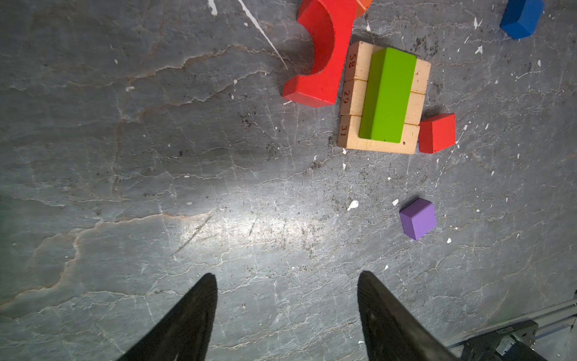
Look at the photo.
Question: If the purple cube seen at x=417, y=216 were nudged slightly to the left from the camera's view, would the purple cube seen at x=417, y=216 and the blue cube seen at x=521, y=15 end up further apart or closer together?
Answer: further apart

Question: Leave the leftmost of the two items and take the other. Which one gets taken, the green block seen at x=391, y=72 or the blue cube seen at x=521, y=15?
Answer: the blue cube

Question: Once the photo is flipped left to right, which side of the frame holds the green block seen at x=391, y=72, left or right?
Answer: left

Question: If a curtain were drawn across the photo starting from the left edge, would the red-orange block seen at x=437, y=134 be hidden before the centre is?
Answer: no

